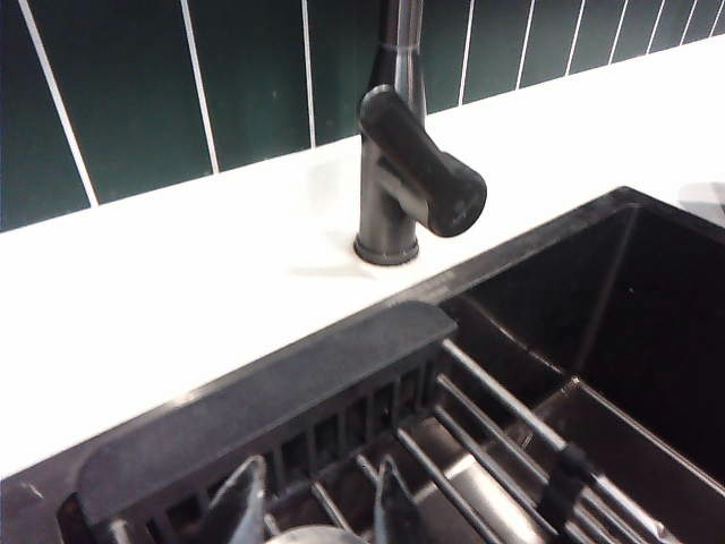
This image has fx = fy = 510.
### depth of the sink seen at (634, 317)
469 millimetres

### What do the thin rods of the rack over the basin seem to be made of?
Shiny metal, perhaps steel

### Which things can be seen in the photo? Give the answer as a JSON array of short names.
["faucet", "sink", "drying rack", "countertop", "tiled wall", "gripper fingers"]

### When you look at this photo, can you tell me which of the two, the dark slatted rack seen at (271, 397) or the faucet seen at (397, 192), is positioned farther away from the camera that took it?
the faucet

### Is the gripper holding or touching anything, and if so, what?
The gripper doesn't seem to be holding anything.

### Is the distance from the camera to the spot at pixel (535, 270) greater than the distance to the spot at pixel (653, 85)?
no

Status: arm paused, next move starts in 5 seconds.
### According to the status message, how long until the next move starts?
The next move starts in 5 seconds.

